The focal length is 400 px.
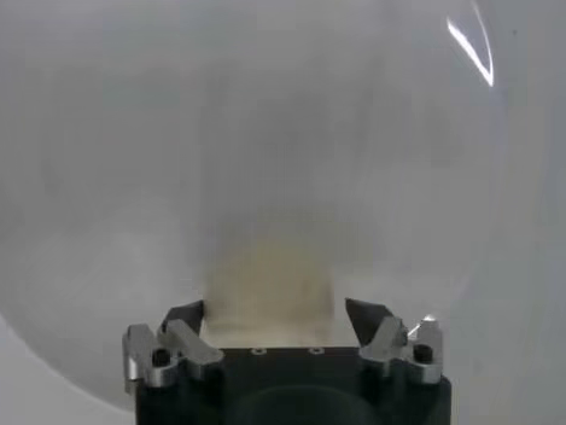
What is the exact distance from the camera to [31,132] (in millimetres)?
189

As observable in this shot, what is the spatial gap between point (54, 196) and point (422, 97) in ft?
0.73

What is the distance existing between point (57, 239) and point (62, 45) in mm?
97

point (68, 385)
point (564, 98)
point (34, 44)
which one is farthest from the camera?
point (564, 98)

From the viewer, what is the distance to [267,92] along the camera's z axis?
23.1 centimetres

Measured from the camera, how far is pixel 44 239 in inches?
7.79

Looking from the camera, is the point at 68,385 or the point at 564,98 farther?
the point at 564,98

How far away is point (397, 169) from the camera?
0.26 metres

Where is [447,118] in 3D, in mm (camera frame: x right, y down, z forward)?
(103, -59, 258)

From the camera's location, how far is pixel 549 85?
0.30 m

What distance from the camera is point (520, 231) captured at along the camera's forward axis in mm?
312

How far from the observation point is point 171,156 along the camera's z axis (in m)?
0.22

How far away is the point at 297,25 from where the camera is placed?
230 millimetres

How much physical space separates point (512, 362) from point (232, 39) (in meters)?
0.33

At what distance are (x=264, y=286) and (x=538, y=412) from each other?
0.930ft

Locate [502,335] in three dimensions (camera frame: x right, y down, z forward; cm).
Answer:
(17.4, 9.7, 32.3)

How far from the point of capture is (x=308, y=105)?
0.24 metres

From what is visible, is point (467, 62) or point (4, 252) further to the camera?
point (467, 62)

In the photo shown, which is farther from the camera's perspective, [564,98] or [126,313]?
[564,98]

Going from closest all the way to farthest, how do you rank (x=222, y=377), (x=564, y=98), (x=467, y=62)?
(x=222, y=377) < (x=467, y=62) < (x=564, y=98)

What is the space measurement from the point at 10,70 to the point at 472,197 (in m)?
0.27

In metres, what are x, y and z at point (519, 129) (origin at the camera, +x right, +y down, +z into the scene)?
(0.171, -0.060, 0.298)

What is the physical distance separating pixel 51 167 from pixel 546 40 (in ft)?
1.10
